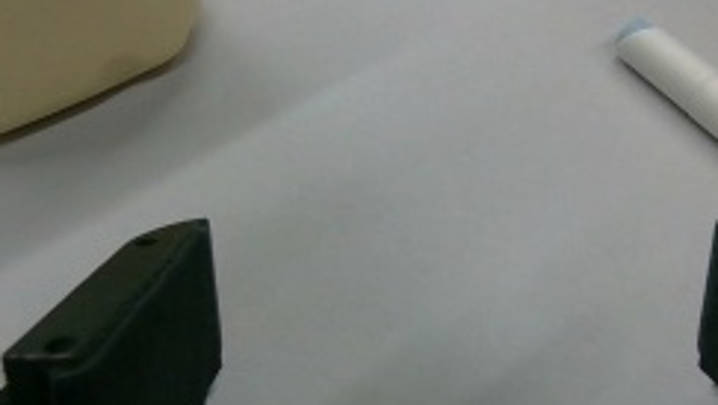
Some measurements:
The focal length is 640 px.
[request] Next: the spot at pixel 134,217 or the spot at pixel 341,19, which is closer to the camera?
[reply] Of the spot at pixel 134,217 and the spot at pixel 341,19, the shallower in depth is the spot at pixel 134,217.
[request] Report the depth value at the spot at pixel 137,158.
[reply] The distance from the camera to the spot at pixel 137,158 is 17.4 cm.
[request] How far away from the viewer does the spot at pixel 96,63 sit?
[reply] The camera sees the spot at pixel 96,63 at a depth of 17.2 cm.
